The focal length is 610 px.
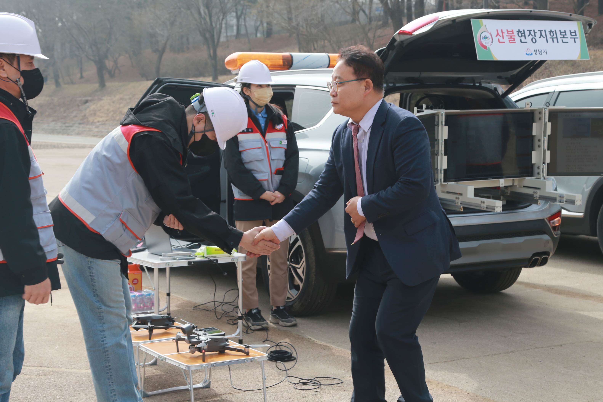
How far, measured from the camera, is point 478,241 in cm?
466

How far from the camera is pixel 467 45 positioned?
4.85 metres

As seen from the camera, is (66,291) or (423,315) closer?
(423,315)

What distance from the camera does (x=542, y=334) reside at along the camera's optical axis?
15.5ft

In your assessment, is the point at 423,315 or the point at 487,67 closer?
the point at 423,315

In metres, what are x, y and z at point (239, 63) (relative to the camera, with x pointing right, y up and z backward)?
(-0.59, 1.32, -5.81)

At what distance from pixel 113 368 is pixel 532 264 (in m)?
3.54

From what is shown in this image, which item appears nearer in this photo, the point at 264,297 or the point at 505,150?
the point at 505,150

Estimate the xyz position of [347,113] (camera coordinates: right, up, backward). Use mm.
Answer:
(226, 436, -3014)

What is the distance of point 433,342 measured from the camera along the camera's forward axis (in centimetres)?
455

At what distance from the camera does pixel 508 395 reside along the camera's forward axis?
3.57 metres

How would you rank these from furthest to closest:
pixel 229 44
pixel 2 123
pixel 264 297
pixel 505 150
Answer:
1. pixel 229 44
2. pixel 264 297
3. pixel 505 150
4. pixel 2 123

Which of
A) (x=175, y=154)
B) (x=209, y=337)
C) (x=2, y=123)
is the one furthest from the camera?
(x=209, y=337)

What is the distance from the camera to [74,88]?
56.6m

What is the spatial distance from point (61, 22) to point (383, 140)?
6455 cm

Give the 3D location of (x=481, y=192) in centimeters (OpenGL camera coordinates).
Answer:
(148, 7, -500)

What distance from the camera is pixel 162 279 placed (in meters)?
6.93

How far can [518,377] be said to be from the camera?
3.85 m

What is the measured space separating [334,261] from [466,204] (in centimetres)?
109

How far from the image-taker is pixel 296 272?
5.25 m

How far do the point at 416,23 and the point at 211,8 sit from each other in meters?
46.2

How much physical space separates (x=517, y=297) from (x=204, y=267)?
11.7 ft

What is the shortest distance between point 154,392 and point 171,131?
177 cm
